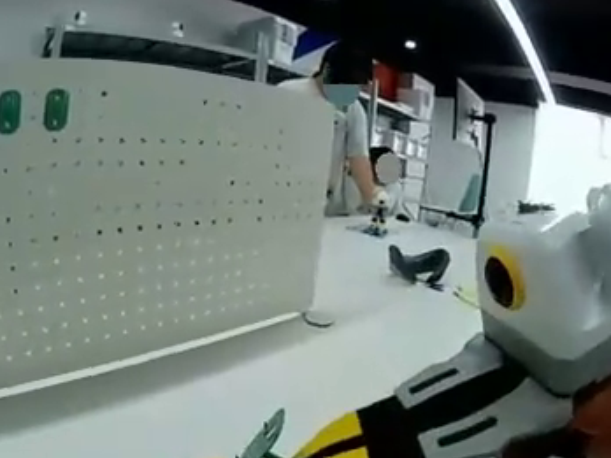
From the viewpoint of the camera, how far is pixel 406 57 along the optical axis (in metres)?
4.797

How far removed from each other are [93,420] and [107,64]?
38.2 centimetres

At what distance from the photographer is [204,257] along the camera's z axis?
477mm

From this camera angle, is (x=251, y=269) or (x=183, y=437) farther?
(x=251, y=269)

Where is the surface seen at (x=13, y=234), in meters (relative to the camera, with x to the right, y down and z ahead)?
(-0.293, -0.008, 0.292)

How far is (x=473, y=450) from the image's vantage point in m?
0.109

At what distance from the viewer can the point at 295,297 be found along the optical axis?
24.85 inches

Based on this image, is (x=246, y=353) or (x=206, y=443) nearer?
(x=206, y=443)

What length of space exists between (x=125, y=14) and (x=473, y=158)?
185.93 inches

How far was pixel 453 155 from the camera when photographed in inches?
205.50

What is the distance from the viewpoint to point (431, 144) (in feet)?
17.771

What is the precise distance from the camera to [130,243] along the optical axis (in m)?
0.395

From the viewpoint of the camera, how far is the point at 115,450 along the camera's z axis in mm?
269

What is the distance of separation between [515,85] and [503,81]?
208 mm

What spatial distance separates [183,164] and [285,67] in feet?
9.064

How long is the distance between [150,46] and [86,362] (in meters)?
2.470

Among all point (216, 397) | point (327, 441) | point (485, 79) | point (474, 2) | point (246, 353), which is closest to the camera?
point (327, 441)

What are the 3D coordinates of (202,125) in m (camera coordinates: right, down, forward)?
(-0.123, -0.131, 0.436)

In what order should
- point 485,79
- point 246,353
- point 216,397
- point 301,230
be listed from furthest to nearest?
point 485,79 > point 301,230 > point 246,353 > point 216,397

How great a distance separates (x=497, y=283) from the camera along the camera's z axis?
140 millimetres

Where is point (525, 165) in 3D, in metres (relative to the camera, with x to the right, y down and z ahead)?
(3.481, -1.123, 5.094)

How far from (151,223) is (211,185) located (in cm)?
9.3

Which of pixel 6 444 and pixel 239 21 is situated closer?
pixel 6 444
